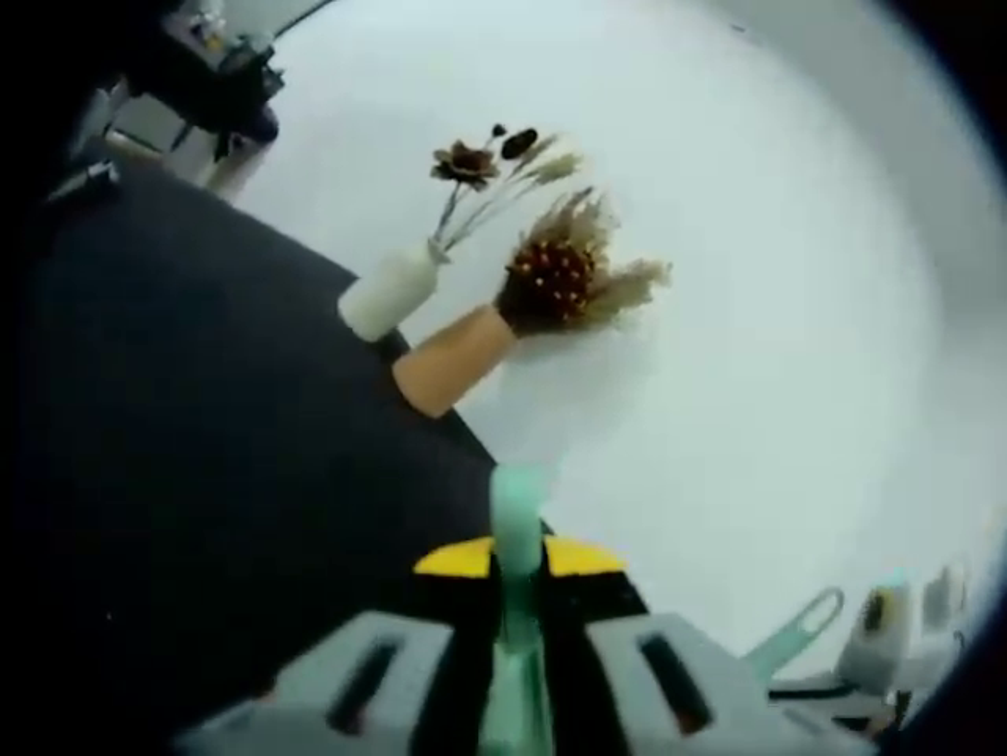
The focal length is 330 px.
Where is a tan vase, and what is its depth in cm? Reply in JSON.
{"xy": [449, 359], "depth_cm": 35.9}
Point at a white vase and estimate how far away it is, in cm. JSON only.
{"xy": [386, 292], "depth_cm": 34.4}
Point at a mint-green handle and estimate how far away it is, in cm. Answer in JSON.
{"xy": [515, 514], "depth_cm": 8.1}
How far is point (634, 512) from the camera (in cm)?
49.6
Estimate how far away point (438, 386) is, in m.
0.36
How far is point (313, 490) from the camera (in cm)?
15.2
